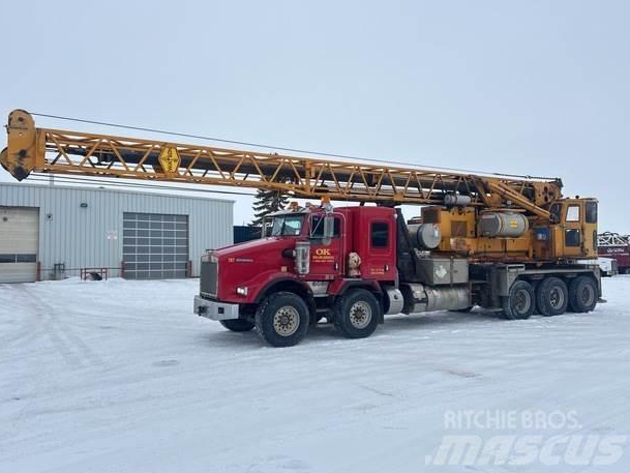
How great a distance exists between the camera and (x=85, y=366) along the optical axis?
31.2 feet

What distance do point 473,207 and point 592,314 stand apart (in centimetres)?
474

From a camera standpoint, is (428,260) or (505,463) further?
(428,260)

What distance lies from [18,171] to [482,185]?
12.2 m

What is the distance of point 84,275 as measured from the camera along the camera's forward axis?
29.2m

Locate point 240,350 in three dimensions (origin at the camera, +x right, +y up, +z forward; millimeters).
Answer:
(-1440, -2200, 10966)

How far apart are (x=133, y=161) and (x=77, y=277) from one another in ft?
63.1

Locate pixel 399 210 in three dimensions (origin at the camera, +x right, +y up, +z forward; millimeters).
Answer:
(2090, 638, 13986)

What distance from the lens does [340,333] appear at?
12.3m

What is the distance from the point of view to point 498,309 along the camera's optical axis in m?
15.4

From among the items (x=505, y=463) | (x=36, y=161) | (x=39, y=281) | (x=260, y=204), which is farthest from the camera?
(x=260, y=204)

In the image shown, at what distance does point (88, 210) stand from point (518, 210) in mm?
21885

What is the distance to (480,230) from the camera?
16.3 metres

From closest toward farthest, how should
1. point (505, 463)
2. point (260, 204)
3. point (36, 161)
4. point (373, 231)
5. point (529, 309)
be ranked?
point (505, 463)
point (36, 161)
point (373, 231)
point (529, 309)
point (260, 204)

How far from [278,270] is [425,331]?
4.05 meters

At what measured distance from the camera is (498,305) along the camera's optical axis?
15340 mm

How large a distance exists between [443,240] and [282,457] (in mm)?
11142

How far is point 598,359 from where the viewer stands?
975cm

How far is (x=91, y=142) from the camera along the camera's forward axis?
1142cm

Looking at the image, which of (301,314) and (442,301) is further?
(442,301)

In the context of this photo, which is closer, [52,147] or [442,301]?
[52,147]

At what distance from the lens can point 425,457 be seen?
17.3 feet

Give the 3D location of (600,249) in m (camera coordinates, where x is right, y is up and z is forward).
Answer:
(20.15, -0.95, 40.21)
